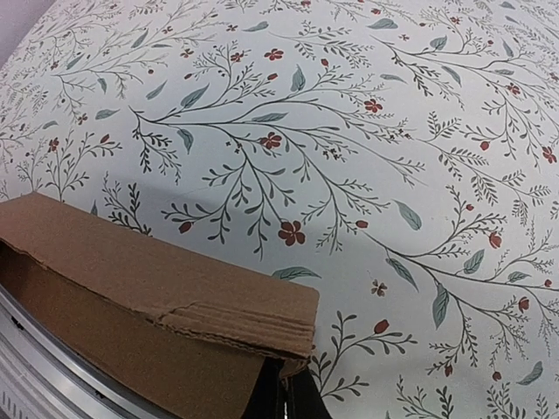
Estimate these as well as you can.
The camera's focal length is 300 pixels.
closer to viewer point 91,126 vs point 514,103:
point 514,103
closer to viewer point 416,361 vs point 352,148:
point 416,361
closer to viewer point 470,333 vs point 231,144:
point 470,333
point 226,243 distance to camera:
20.4 cm
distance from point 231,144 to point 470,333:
22.7 cm
